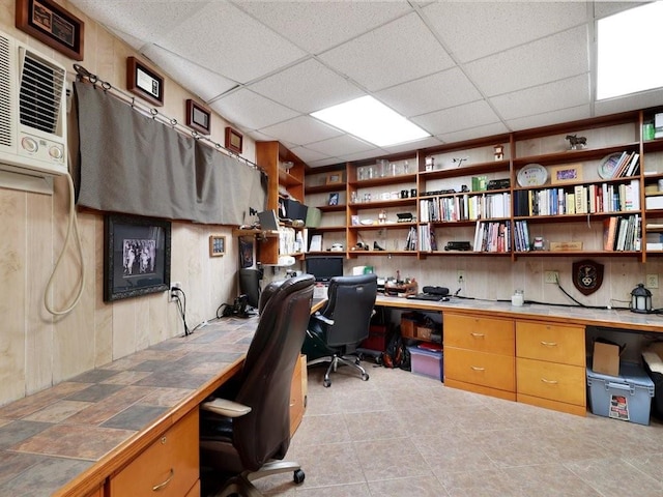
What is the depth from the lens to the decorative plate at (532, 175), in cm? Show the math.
Opposite edges: (516, 175), (548, 175)
True span across the view ≈ 32.9 cm
Span in the image = 548 - 516 = 32 px
Focal length ≈ 290 px
Depth = focal length · true span / span in the image = 290 · 32.9 / 32 = 298.2 cm
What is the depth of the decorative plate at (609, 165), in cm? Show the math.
Opposite edges: (614, 152), (602, 179)
True span across the view ≈ 26.9 cm
Span in the image = √((614 - 602)² + (179 - 152)²) = 30 px
Depth = focal length · true span / span in the image = 290 · 26.9 / 30 = 260.0 cm
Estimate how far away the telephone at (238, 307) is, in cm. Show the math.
Opposite edges: (220, 313), (255, 313)
True span across the view ≈ 30.0 cm
Span in the image = 255 - 220 = 35 px
Depth = focal length · true span / span in the image = 290 · 30.0 / 35 = 248.6 cm
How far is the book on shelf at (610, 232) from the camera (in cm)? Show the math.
Opposite edges: (611, 216), (608, 251)
True span across the view ≈ 31.0 cm
Span in the image = √((611 - 608)² + (251 - 216)²) = 35 px
Depth = focal length · true span / span in the image = 290 · 31.0 / 35 = 256.9 cm
